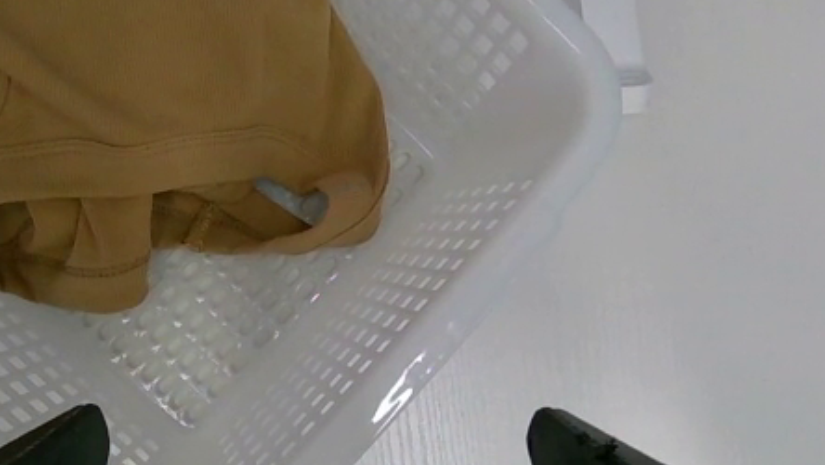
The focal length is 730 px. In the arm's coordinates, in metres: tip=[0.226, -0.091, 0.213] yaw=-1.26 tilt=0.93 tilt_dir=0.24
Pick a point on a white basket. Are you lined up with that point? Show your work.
White basket: pixel (259, 372)
Spot straight below the gripper: (294, 400)
Offset right in the image ≈ -0.013 m
Offset up in the image ≈ 0.011 m
Image right, in the arm's axes = (cos(yaw), sin(yaw)) = (cos(-1.26), sin(-1.26)) = (0.306, -0.952)
Image up, in the arm's axes = (-sin(yaw), cos(yaw)) = (0.952, 0.306)
Move = offset right × image right + offset up × image up = -0.013 × (0.306, -0.952) + 0.011 × (0.952, 0.306) = (0.006, 0.016) m
Target = tip + move = (0.226, -0.091) + (0.006, 0.016) = (0.232, -0.075) m
Length of the move = √(0.006² + 0.016²) = 0.017 m
Lined up (within 0.02 m)? 0.017 < 0.02, so yes
